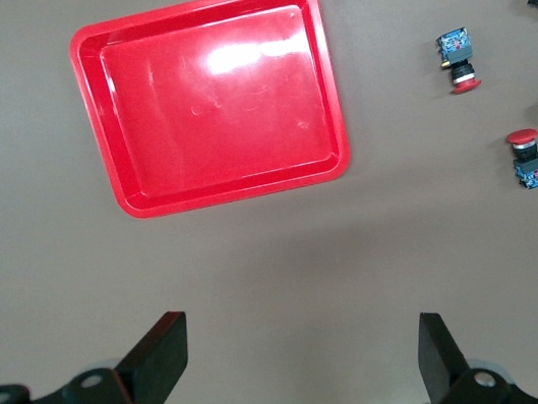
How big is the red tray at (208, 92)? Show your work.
Physical size ≈ 33.4 cm
Edge pixels: (92, 127), (332, 74)
Apparent size = √((332 - 92)² + (127 - 74)²) = 246 px
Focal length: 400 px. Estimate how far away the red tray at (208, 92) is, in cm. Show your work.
Distance = focal length · physical size / apparent size = 400 · 33.4 / 246 = 54.3 cm
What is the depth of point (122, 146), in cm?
55.9
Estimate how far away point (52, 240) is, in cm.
60.0
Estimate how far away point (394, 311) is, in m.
0.623
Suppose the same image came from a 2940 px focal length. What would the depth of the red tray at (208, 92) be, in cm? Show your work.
Distance = focal length · physical size / apparent size = 2940 · 33.4 / 246 = 399.2 cm
